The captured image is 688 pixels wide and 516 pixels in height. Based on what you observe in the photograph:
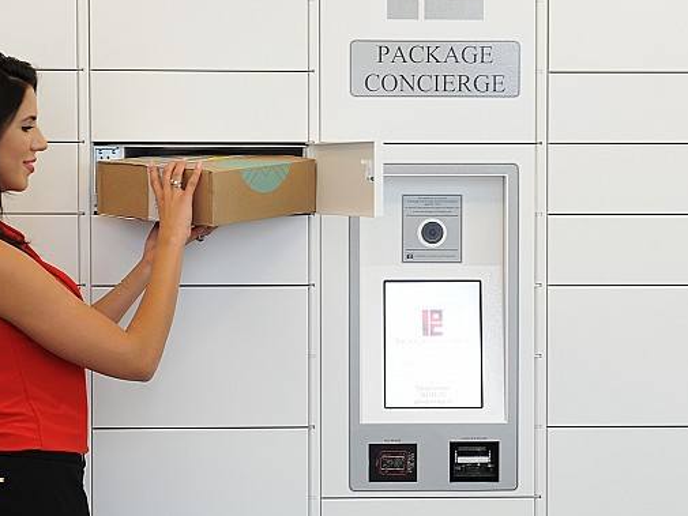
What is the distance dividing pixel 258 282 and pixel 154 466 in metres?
0.54

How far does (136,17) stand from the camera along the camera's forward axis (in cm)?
320

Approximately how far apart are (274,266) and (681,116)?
1.12 m

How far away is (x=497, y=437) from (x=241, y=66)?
3.79 ft

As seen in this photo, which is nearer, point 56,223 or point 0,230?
point 0,230

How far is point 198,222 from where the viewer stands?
9.41 feet

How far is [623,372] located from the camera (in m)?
3.19

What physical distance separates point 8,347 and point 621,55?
168 centimetres

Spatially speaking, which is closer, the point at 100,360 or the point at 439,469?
the point at 100,360

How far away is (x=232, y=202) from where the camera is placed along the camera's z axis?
9.39 feet

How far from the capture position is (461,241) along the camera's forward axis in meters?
3.23

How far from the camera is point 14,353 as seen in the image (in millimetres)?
2509

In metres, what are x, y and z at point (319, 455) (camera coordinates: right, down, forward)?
(-0.06, 0.51, 3.22)

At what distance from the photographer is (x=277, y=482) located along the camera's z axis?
10.6 ft

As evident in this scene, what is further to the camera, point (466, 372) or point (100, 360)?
point (466, 372)

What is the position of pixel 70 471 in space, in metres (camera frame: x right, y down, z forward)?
(-0.56, 0.44, 2.58)

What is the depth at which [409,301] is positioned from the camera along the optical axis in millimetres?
3243

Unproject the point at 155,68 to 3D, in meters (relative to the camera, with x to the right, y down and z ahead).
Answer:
(-0.47, -0.48, 3.20)

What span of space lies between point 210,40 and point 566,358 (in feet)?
4.01

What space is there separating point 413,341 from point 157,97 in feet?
2.96

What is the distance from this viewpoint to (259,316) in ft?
10.6
